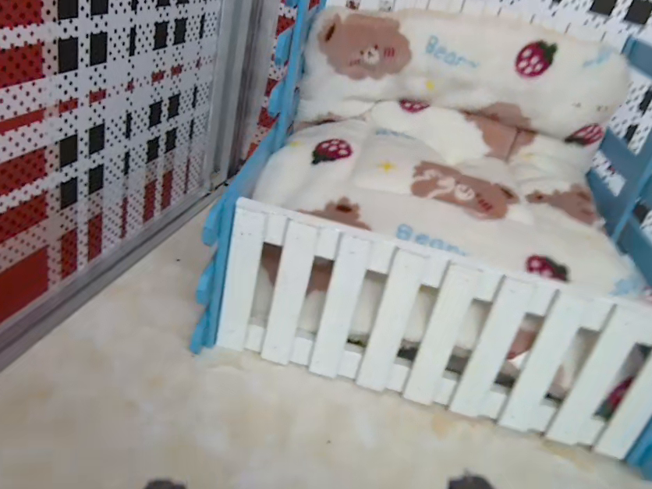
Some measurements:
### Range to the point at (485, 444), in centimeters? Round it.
The point at (485, 444) sits about 34 cm away.

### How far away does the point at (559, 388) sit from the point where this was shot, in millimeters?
Its depth is about 337 mm.

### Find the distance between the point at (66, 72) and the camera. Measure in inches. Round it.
Estimated at 14 in.

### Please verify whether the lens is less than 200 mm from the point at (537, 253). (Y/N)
N

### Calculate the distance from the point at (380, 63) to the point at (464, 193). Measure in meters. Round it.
It's about 0.14 m.

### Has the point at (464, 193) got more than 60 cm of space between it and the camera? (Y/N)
N

